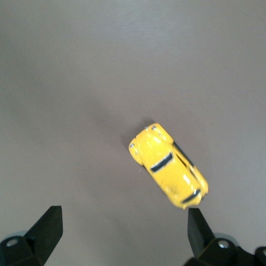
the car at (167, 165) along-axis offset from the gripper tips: 6.2 centimeters
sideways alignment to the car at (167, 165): right 3.9 centimeters
